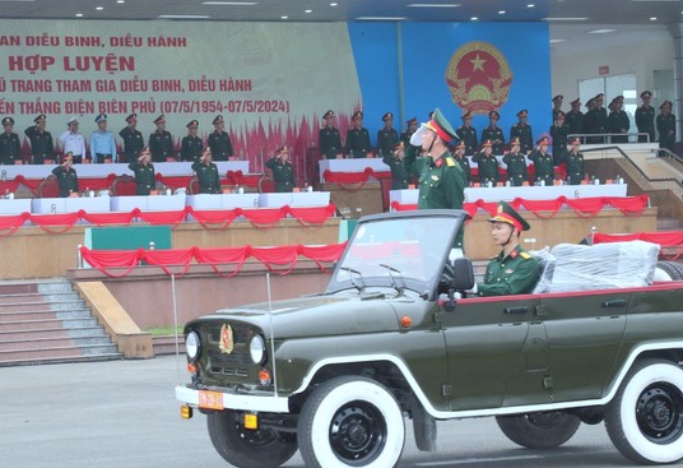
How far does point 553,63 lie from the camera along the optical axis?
55.4m

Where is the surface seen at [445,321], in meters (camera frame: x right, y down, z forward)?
(0.69, 0.58, 10.69)

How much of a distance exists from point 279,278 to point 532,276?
56.7 feet

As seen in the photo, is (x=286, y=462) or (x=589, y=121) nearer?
(x=286, y=462)

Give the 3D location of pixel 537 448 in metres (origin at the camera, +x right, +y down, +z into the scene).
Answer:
(1.48, 1.62, 12.20)

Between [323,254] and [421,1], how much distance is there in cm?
1295

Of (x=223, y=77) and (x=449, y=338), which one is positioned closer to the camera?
(x=449, y=338)

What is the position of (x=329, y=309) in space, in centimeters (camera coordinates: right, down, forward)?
(-8, 49, 1047)

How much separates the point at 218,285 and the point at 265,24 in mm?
15954

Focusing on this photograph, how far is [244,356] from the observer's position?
34.4ft

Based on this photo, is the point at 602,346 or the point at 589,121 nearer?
the point at 602,346

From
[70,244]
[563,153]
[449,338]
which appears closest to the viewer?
[449,338]

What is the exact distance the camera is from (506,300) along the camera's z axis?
430 inches

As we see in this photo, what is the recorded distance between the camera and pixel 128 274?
26941mm

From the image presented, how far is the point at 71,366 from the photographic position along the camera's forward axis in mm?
22759

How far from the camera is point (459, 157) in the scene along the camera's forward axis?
3551 cm

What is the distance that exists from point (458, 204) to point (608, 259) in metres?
1.44

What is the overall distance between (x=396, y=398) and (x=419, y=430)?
1.00 feet

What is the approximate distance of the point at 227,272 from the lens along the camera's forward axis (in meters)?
27.9

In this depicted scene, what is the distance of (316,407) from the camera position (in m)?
10.1

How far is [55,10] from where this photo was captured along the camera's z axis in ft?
126

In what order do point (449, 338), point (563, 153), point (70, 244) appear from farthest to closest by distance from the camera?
point (563, 153) → point (70, 244) → point (449, 338)

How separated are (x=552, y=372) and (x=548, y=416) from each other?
4.51 feet
